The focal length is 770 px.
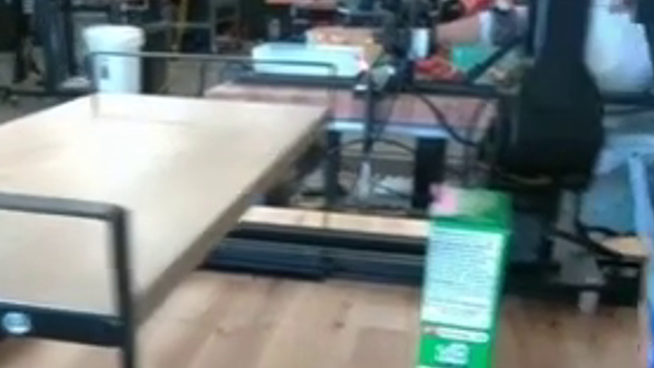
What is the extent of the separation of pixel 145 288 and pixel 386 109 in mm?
1468

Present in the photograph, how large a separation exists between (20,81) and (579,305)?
462.2 cm

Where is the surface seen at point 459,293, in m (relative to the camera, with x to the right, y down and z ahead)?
(0.074, 0.062, 0.432)

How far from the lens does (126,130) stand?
49.9cm

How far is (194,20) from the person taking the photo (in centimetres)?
453.3

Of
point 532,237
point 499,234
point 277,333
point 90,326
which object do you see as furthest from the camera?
point 532,237

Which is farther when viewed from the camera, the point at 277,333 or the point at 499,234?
the point at 277,333

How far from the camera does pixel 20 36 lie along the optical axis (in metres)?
4.67

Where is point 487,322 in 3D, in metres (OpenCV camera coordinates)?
(0.090, 0.078, 0.432)

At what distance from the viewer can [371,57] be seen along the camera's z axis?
182.6 cm

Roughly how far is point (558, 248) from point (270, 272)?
0.799ft

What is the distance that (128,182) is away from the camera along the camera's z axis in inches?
15.01

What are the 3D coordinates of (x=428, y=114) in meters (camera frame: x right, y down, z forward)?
(0.217, -0.146, 1.708)

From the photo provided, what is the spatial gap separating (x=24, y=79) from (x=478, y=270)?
186.40 inches

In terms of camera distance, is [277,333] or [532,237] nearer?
[277,333]

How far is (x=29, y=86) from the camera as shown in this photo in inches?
183.27

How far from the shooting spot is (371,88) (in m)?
1.73

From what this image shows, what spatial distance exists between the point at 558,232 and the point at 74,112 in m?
0.39

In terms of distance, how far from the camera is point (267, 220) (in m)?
0.75

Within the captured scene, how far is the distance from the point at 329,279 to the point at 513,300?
15.4cm

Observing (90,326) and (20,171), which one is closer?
(90,326)

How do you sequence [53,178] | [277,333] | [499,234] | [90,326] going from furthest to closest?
1. [277,333]
2. [499,234]
3. [53,178]
4. [90,326]

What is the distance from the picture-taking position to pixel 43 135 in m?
0.47
